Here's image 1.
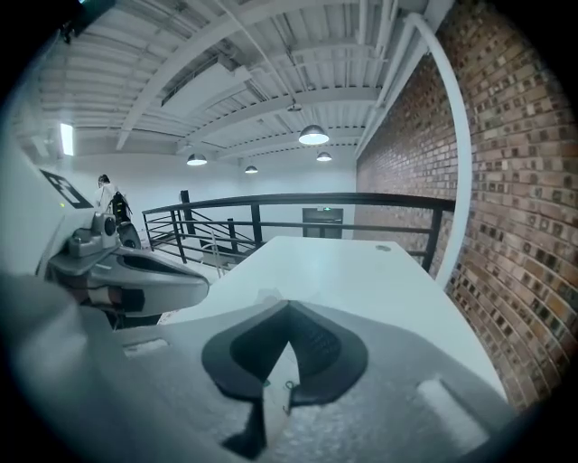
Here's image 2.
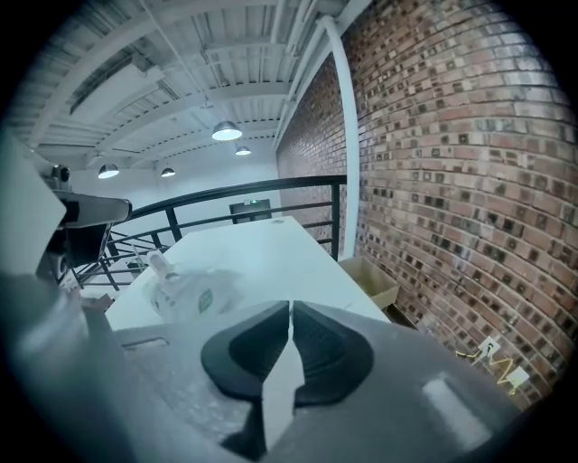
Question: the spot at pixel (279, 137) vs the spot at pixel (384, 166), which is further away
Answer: the spot at pixel (279, 137)

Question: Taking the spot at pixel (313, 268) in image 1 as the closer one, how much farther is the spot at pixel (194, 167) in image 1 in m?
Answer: 3.58 metres

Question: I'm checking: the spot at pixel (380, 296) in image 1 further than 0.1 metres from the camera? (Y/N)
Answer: Y

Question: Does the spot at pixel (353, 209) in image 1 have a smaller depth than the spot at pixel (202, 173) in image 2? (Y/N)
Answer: N

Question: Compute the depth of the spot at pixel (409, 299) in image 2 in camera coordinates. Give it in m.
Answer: 0.66 metres

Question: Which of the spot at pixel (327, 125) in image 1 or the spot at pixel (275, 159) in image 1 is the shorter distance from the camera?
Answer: the spot at pixel (327, 125) in image 1

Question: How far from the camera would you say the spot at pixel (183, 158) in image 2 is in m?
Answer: 4.48 metres

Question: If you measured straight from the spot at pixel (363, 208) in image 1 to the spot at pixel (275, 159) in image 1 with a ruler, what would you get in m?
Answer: 4.40 metres

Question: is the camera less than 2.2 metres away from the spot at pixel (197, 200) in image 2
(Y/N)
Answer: Y

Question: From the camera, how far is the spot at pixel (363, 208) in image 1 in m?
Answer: 4.01 metres

